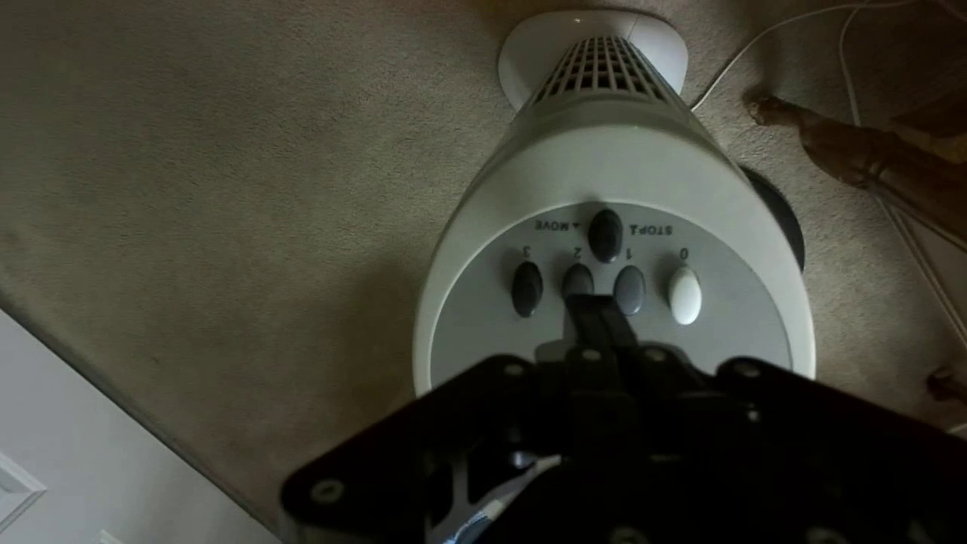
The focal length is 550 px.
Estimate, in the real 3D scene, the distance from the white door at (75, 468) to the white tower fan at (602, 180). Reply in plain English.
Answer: It's about 1.371 m.
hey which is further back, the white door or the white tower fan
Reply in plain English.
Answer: The white door lies farther out.
